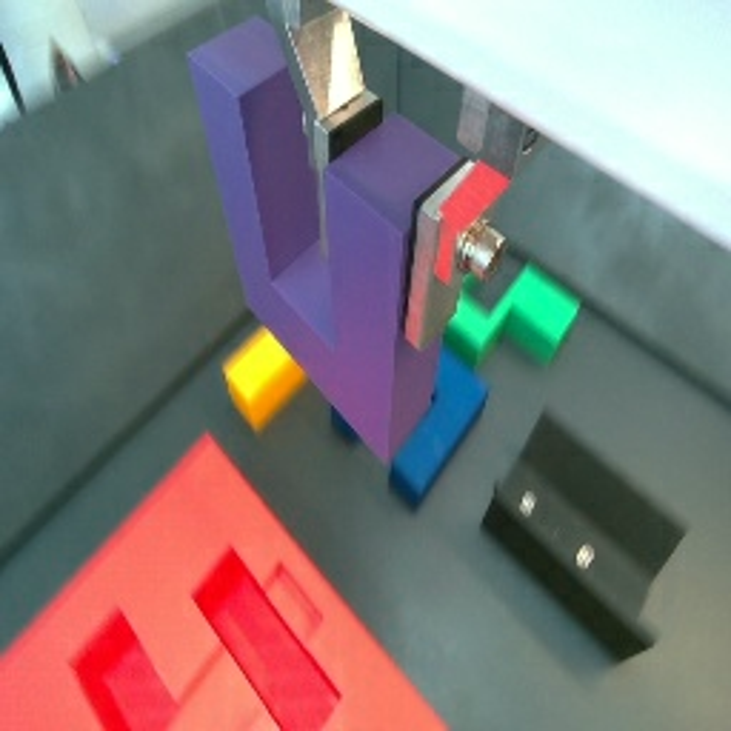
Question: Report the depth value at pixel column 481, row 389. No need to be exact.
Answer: The picture puts pixel column 481, row 389 at a depth of 39 cm.

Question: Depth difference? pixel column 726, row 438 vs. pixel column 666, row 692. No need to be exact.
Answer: Seen from the camera, pixel column 726, row 438 lies further off than pixel column 666, row 692 by about 9 cm.

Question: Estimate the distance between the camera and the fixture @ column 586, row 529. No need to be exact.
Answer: The fixture @ column 586, row 529 sits 36 cm from the camera.

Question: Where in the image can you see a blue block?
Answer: column 444, row 446

